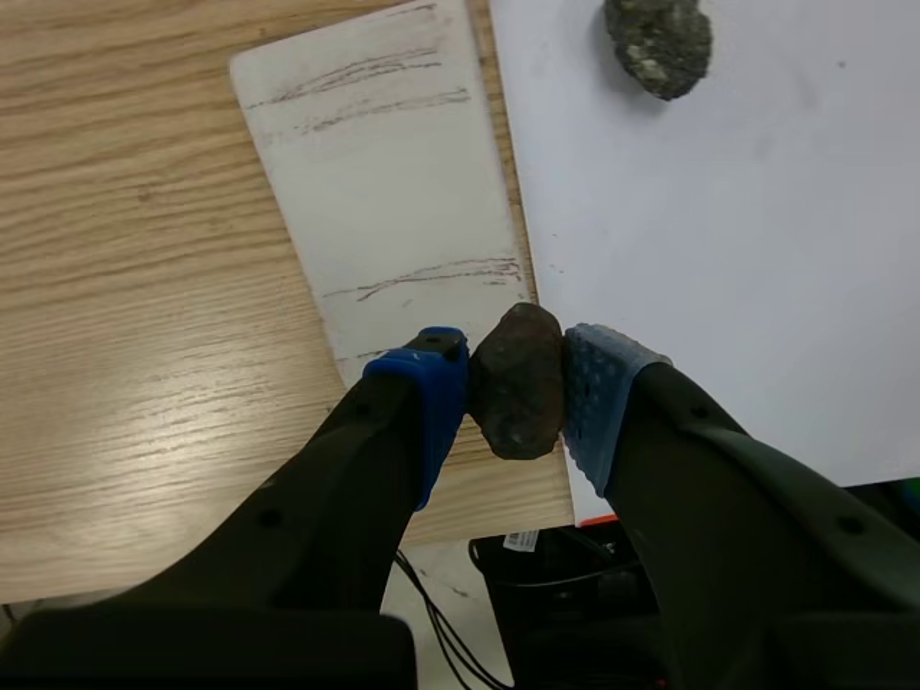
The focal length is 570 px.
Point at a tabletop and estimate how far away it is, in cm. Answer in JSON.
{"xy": [131, 288], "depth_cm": 18.2}
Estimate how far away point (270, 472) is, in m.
0.213
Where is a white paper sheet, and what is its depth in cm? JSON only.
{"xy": [748, 216], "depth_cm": 16.7}
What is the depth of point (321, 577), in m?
0.075
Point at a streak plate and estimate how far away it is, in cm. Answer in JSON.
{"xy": [390, 189], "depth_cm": 15.4}
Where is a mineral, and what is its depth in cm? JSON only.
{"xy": [518, 385], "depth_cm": 12.8}
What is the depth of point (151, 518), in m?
0.226
